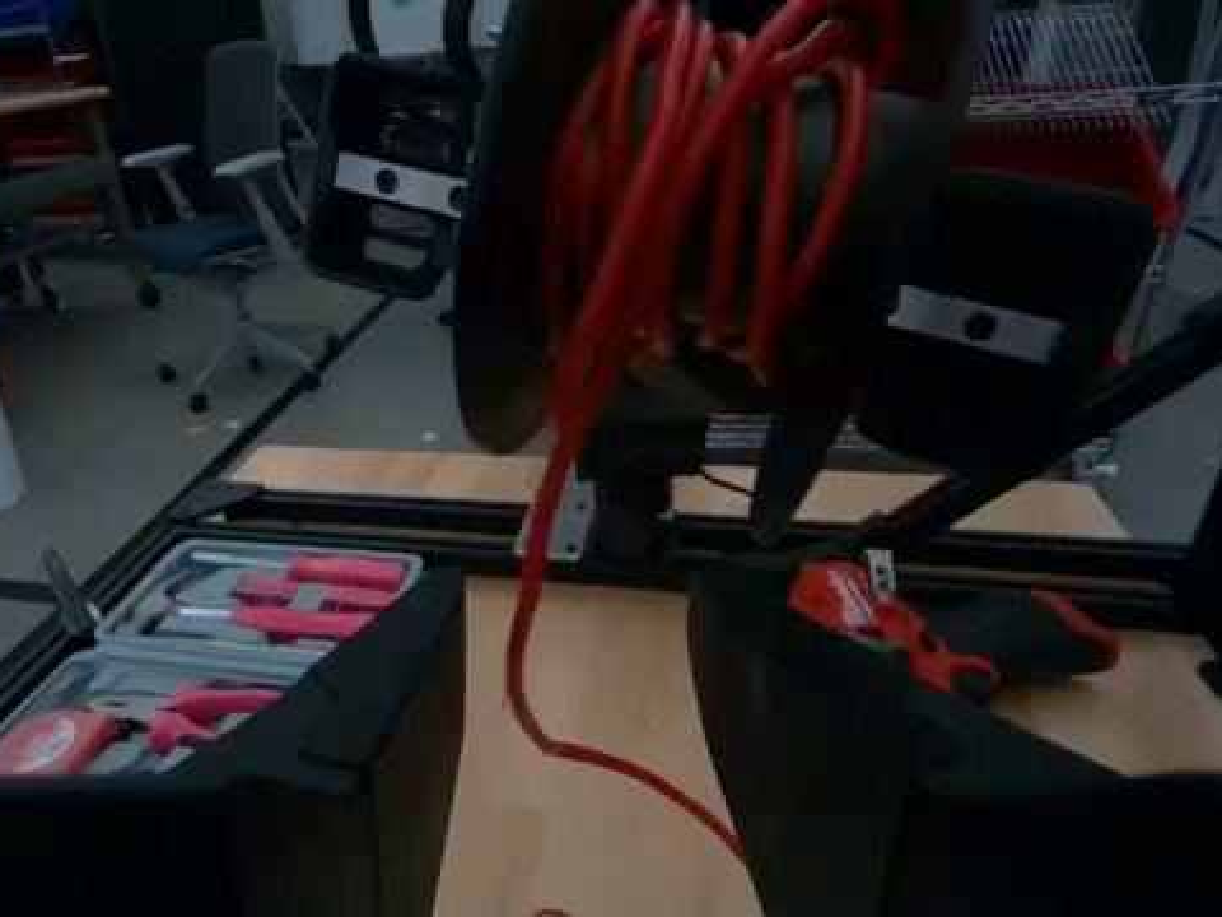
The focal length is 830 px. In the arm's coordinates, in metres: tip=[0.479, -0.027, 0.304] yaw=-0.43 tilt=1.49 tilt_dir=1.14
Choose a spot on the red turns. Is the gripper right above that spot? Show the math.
Red turns: at (660, 192)
Spot straight below the gripper: (583, 609)
Error right in the image ≈ 0.006 m
Error up in the image ≈ -0.011 m, ignoring height (the point only appears above the landing spot because of the viewpoint)
Image right, in the arm's axes = (cos(yaw), sin(yaw)) = (cos(-0.43), sin(-0.43)) = (0.909, -0.417)
Image up, in the arm's axes = (-sin(yaw), cos(yaw)) = (0.417, 0.909)
Move = error right * image right + error up * image up = 0.006 * (0.909, -0.417) + (-0.011) * (0.417, 0.909) = (0.001, -0.013) m
Target = tip + move = (0.479, -0.027) + (0.001, -0.013) = (0.480, -0.040) m
Length of the move = sqrt(0.001^2 + (-0.013)^2) = 0.013 m
Lined up (within 0.02 m)? 0.013 < 0.02, so yes
